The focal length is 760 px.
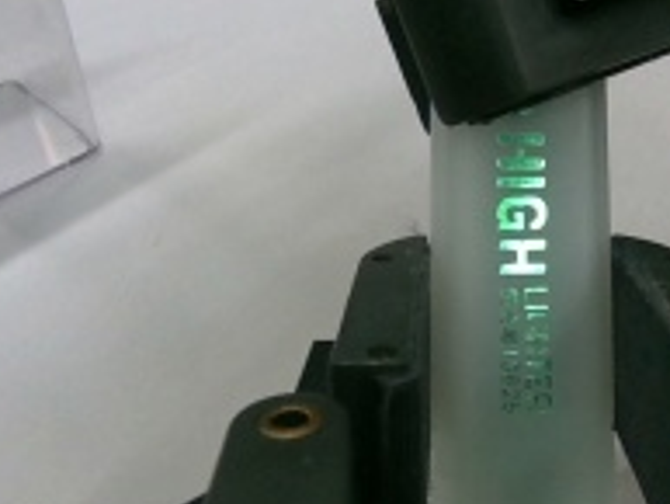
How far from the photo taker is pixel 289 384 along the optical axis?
0.678 feet

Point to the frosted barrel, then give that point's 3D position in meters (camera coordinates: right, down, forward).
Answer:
(518, 335), at (0.021, 0.010, 0.085)

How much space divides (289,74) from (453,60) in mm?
236

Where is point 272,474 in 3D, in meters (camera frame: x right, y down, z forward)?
(-0.005, 0.018, 0.062)

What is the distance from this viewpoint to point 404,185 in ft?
0.859

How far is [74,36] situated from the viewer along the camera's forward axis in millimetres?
327

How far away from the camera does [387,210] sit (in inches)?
9.98

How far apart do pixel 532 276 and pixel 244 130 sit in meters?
0.211

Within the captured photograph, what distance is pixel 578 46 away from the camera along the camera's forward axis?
77 millimetres

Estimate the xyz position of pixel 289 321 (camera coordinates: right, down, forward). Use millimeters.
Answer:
(-12, 20, 222)

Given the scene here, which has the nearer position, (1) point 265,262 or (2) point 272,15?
(1) point 265,262

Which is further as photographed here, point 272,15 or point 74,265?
point 272,15

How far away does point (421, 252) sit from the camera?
9.6cm

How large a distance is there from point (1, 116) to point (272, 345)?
10.7 cm

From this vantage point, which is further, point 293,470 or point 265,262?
point 265,262

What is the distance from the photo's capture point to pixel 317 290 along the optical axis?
0.751ft

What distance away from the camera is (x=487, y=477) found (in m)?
0.083
